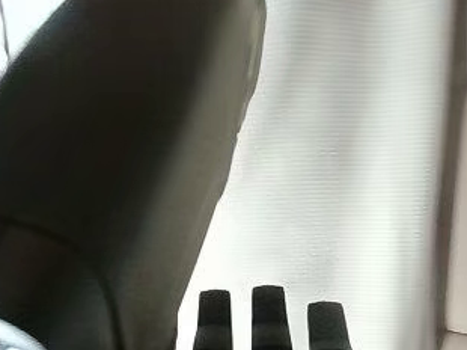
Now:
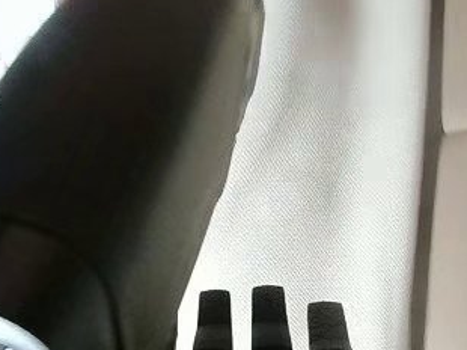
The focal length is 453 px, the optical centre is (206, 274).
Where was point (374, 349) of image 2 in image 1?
[393, 298]
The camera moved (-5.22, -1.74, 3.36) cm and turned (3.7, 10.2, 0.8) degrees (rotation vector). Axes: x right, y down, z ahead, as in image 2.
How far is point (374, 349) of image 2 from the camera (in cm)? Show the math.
In image 1: (393, 298)
Lens distortion: small
Without the rotation = (393, 298) rotated by (-3.7, -10.2, -0.8) degrees = (305, 323)
Parallax in x = 305 - 374 = -69 px
Pixels from centre = 305 - 206 = 99 px
Depth = (focal length × move right - pixels from centre × move ahead) / parallax = (453 × (-5.22) - 99 × 3.36) / (-69) = (-2364.66 - 332.64) / (-69) = -2697.3 / (-69) = 39.1 cm
